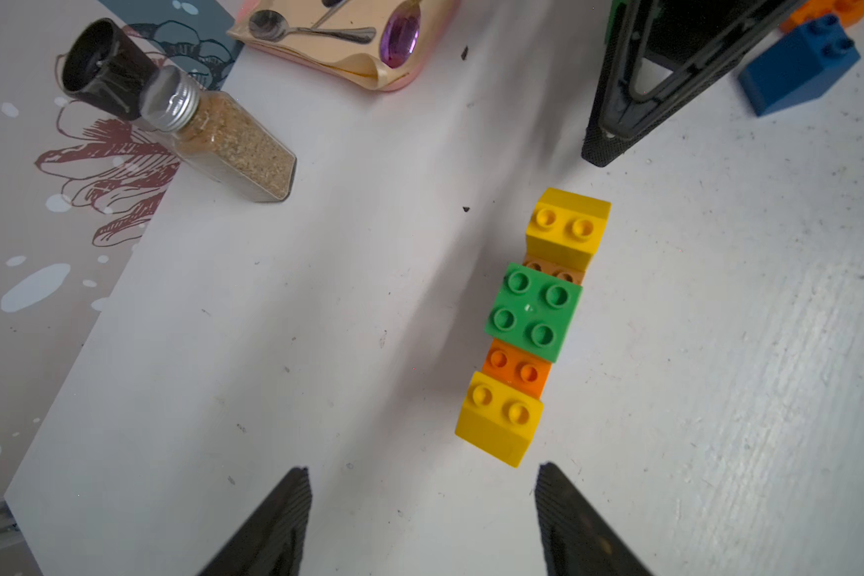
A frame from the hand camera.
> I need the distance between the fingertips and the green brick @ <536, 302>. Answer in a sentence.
The green brick @ <536, 302> lies roughly 8.1 cm from the fingertips.
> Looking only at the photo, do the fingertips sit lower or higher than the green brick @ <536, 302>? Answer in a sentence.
In the photo, the fingertips appear lower than the green brick @ <536, 302>.
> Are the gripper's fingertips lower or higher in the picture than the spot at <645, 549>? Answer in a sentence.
In the picture, the gripper's fingertips appear higher than the spot at <645, 549>.
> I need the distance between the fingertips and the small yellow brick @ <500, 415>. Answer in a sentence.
The small yellow brick @ <500, 415> lies roughly 5.8 cm from the fingertips.
